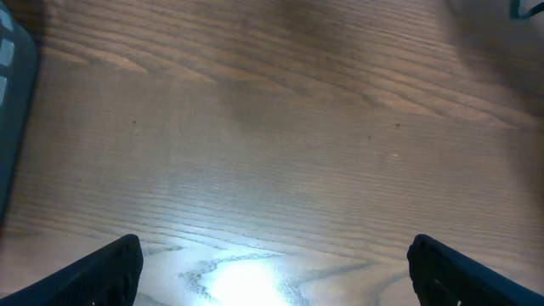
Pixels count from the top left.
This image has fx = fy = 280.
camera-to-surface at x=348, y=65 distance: 12.7 inches
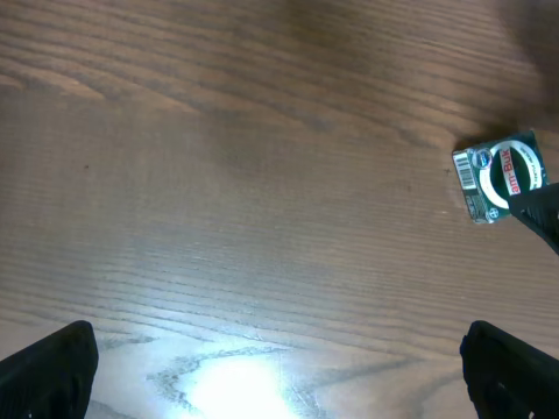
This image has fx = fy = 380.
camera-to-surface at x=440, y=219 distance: 12.9 inches
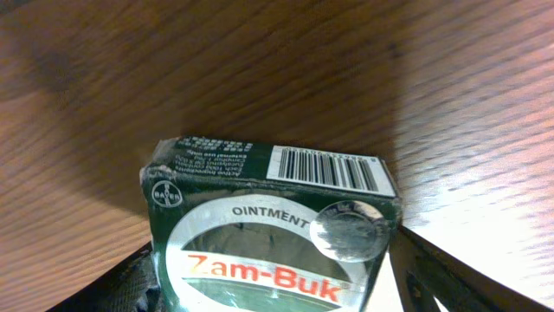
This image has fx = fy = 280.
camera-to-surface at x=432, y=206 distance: 3.5 inches
